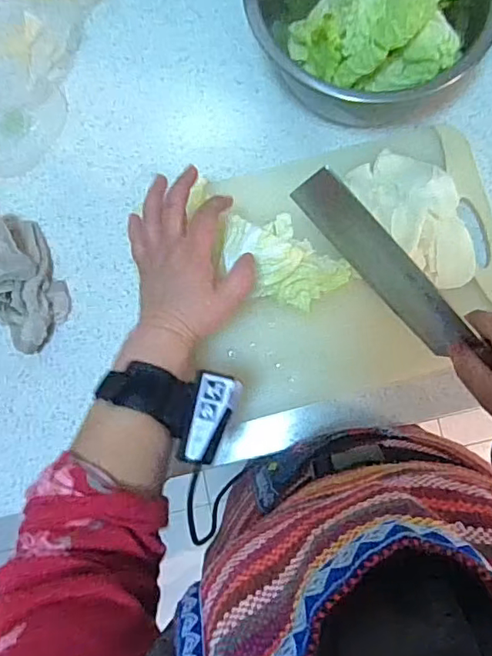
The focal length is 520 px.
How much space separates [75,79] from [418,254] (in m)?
0.414

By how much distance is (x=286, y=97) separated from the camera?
1.842 ft

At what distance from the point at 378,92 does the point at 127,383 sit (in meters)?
0.351

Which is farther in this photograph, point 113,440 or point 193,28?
point 193,28

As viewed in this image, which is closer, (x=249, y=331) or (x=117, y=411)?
(x=117, y=411)

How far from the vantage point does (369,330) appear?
1.650ft

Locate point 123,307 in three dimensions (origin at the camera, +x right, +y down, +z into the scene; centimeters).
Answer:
(-12.3, -2.1, 54.7)

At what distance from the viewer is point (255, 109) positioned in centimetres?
56.5

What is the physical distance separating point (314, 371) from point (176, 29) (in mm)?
410

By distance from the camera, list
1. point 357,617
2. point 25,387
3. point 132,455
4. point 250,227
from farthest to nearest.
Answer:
point 25,387, point 250,227, point 132,455, point 357,617

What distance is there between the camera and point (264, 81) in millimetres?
566

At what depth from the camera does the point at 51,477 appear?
0.352 metres

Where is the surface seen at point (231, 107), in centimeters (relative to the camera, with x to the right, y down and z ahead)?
(-1.4, -23.8, 56.8)

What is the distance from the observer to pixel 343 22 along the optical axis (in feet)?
1.611

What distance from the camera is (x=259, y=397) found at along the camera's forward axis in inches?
20.40

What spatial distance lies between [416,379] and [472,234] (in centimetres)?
15.6

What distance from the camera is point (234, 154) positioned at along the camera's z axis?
55.8 cm

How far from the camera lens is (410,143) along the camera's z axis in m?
0.527

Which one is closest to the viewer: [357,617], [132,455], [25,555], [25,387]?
[357,617]

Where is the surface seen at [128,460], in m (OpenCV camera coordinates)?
(-0.082, 0.094, 0.381)

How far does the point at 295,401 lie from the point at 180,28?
1.413 feet

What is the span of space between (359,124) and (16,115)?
1.202 ft

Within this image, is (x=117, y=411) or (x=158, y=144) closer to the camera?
(x=117, y=411)
